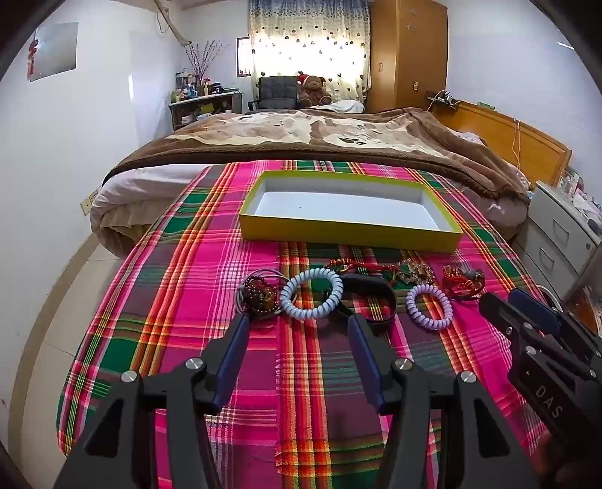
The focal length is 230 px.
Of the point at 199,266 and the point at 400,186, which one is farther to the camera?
the point at 400,186

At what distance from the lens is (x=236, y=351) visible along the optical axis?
89mm

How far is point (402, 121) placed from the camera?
140.8 cm

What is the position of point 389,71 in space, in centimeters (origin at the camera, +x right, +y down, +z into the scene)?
(85.4, -174.4, 149.5)

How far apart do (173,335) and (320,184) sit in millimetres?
305

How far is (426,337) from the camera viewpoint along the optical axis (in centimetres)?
17.3

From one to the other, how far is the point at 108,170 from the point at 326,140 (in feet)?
4.76

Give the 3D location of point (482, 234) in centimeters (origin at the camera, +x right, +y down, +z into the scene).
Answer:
(30.8, -4.1, 29.3)

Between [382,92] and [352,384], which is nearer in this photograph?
[352,384]

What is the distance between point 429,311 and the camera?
0.638ft

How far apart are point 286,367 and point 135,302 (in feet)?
0.54

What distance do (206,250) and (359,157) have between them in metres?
0.52

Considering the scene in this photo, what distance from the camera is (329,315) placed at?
194 millimetres

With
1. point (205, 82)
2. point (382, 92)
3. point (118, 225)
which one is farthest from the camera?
point (205, 82)

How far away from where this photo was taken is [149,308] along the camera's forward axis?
18.9 centimetres

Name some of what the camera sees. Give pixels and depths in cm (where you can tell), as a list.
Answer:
- box [350, 229]: 24.7 cm
- smaller coil band [430, 306]
- bed [338, 139]: 92.1 cm
- table [210, 286]: 21.6 cm
- strap [370, 300]: 20.7 cm

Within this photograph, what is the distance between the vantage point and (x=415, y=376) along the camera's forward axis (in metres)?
0.07

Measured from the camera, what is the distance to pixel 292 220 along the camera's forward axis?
24.5 centimetres
